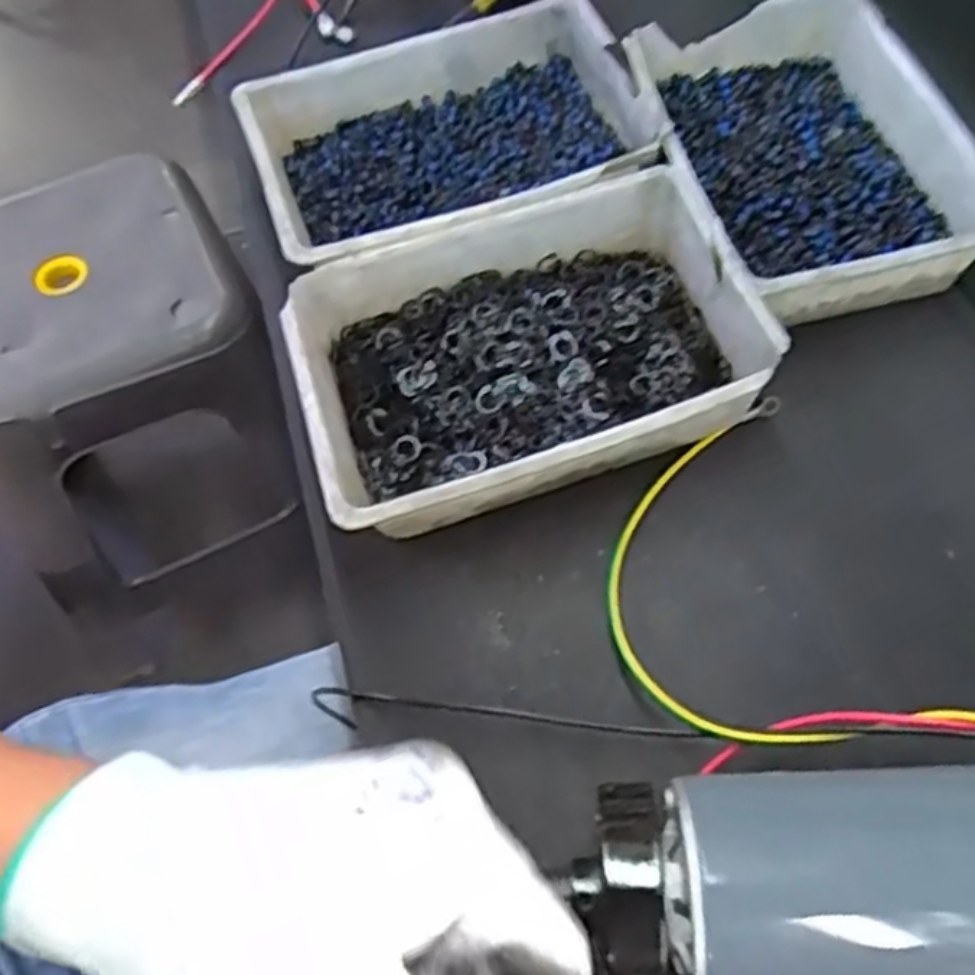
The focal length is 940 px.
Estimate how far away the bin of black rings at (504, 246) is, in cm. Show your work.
Opposite edges: (305, 425), (755, 290)
Real span ≈ 21.9 cm
Span in pixels = sqrt((755 - 305)^2 + (425 - 290)^2) = 470 px
Depth = focal length * real span / span in pixels = 940 * 21.9 / 470 = 43.8 cm
